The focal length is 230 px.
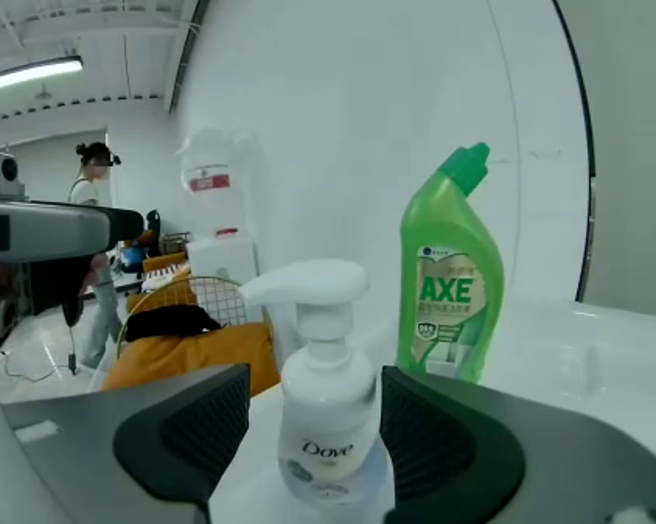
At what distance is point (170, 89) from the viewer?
2308 mm

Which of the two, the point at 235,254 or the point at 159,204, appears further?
the point at 159,204

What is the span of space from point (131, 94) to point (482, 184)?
4.366m

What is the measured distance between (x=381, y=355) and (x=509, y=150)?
329 millimetres

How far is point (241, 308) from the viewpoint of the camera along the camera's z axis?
2.852 feet

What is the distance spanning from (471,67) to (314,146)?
0.412 meters

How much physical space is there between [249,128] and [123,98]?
359.3 cm

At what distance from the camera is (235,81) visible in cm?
91.6

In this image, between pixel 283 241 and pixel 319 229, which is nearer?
pixel 319 229

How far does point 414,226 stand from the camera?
0.176 metres

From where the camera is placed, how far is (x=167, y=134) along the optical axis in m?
2.805

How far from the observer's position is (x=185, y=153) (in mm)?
854

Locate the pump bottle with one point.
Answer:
(325, 377)

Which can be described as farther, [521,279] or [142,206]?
[142,206]

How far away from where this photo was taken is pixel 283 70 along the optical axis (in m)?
0.616

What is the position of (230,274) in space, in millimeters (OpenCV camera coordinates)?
(-416, 55, 958)

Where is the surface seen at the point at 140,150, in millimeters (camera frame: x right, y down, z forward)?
(-2735, -1645, 2650)

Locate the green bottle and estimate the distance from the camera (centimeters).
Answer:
[448, 271], 16.8 centimeters

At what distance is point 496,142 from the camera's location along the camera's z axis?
0.909 feet
